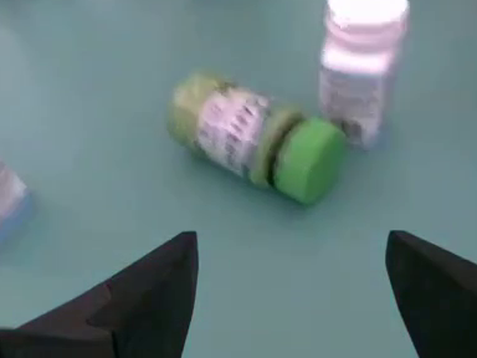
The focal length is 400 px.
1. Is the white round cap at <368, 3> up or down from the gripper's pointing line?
up
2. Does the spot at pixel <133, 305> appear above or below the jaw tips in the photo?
below
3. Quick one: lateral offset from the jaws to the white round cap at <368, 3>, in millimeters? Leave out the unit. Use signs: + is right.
+47
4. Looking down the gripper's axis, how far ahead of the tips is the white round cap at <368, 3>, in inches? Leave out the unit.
4.8
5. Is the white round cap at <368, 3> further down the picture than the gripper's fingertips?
no
